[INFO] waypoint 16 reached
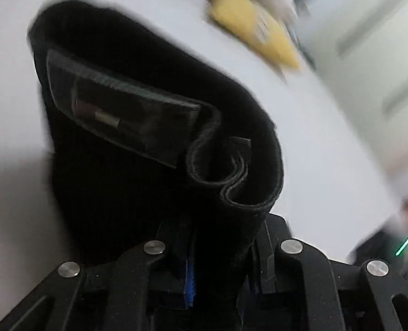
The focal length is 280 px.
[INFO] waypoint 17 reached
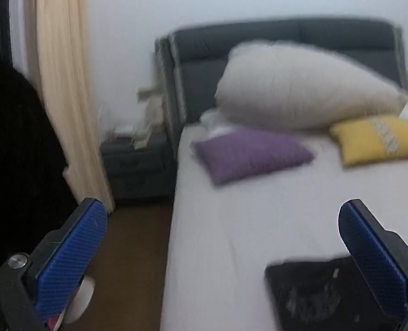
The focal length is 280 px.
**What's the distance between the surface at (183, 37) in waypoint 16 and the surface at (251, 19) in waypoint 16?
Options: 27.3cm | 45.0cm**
45.0cm

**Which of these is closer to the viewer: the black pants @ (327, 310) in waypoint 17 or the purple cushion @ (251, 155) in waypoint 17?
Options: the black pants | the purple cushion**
the black pants

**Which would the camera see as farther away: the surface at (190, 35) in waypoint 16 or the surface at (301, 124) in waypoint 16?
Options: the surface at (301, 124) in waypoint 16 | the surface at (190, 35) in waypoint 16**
the surface at (301, 124) in waypoint 16

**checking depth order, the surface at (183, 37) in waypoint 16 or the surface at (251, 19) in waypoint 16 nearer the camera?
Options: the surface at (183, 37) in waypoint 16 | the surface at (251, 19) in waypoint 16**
the surface at (183, 37) in waypoint 16

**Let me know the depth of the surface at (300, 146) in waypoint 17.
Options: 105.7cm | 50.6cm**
105.7cm

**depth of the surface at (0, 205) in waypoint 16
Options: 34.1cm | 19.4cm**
19.4cm

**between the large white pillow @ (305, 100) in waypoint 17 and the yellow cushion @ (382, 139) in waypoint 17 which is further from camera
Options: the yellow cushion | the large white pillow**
the large white pillow

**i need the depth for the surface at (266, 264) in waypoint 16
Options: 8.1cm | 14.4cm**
8.1cm

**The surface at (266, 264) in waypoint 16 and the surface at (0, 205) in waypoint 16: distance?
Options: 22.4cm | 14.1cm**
22.4cm

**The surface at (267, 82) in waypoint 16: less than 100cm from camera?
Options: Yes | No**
Yes

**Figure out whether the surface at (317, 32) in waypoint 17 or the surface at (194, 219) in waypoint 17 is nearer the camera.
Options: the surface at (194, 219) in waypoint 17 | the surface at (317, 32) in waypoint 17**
the surface at (194, 219) in waypoint 17

